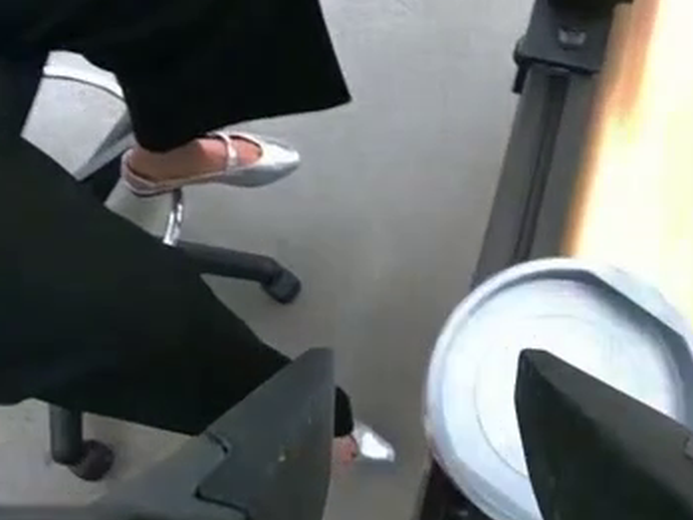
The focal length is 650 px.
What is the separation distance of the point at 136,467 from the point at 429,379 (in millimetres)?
932

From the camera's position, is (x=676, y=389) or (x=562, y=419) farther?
(x=676, y=389)

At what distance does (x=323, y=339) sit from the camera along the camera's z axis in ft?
3.362

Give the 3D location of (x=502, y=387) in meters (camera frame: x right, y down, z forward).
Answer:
(0.035, 0.028, 0.141)

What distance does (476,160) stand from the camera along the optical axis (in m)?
1.087

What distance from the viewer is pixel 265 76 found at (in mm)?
684

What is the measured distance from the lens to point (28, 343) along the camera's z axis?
431mm

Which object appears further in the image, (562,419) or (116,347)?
(116,347)

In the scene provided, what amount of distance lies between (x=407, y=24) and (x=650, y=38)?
103.3 centimetres

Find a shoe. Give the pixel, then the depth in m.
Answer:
(204, 166), 0.914 m

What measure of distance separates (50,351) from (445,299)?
68.2 cm

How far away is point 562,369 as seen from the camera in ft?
0.318

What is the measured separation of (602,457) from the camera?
7.6cm

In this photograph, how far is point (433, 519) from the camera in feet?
0.543

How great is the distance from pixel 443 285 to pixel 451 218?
0.379 feet

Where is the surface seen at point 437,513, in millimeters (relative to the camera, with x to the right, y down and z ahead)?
(24, 66, 166)

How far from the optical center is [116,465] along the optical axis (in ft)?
3.172

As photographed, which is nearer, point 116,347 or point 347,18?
point 116,347
